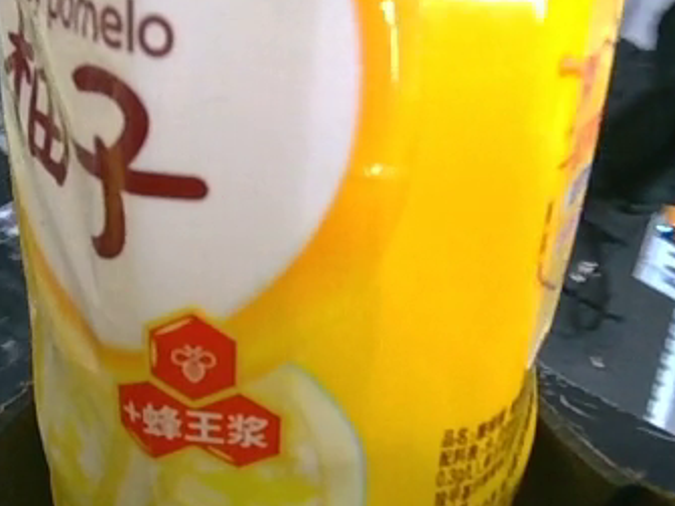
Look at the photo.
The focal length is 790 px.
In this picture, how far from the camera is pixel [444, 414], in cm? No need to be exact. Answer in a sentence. The distance from the camera to pixel [444, 414] is 8cm.
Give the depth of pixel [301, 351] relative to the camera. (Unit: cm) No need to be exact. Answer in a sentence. Looking through the camera, pixel [301, 351] is about 7cm away.
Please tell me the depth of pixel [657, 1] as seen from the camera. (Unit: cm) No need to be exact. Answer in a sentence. The estimated depth of pixel [657, 1] from the camera is 60cm.
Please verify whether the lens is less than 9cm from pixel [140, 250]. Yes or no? Yes.
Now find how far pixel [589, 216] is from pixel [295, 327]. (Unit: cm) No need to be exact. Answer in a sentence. The segment joining pixel [295, 327] and pixel [589, 216] has a length of 47cm.
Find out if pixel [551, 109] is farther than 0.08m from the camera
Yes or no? No.
